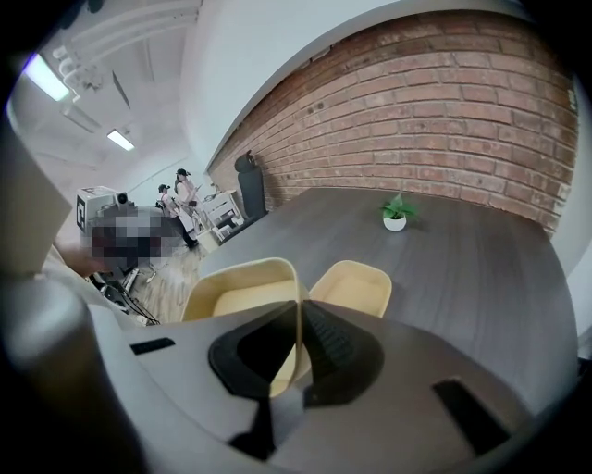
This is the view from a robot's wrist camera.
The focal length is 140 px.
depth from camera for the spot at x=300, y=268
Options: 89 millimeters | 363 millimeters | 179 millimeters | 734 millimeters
363 millimeters

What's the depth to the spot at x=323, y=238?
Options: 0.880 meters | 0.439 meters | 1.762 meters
0.439 meters

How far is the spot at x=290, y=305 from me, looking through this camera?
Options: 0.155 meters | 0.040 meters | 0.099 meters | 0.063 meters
0.099 meters

